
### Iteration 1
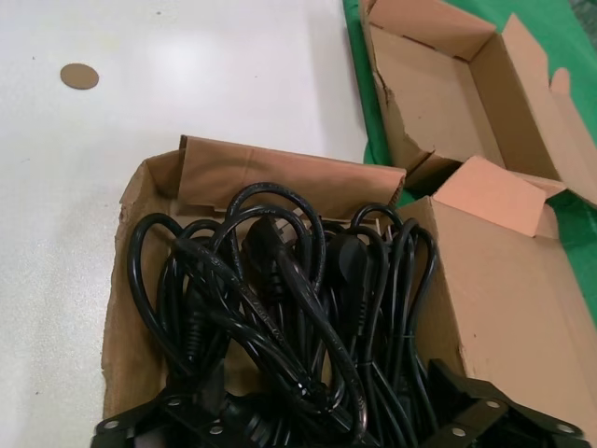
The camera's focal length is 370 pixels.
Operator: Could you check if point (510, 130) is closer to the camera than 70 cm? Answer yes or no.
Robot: Yes
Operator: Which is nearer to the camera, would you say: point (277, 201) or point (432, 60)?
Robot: Point (277, 201)
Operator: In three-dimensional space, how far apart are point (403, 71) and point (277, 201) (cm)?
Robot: 28.2 cm
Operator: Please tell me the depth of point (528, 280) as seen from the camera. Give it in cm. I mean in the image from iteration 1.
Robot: 35.3 cm

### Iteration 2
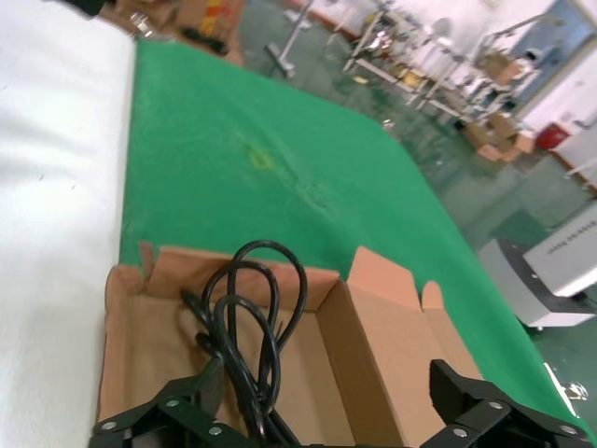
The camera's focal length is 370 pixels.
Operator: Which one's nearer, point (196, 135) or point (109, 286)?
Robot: Point (109, 286)
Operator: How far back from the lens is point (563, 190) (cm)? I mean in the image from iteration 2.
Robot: 503.8 cm

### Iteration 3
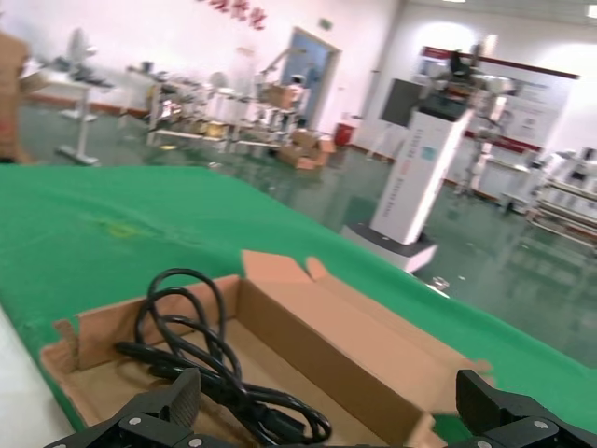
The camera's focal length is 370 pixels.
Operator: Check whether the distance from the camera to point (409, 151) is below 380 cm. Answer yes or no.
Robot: Yes
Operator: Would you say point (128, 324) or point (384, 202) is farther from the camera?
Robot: Point (384, 202)
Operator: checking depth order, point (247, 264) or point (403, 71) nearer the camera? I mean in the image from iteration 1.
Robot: Point (247, 264)
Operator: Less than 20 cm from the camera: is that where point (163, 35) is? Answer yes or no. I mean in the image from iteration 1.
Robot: No
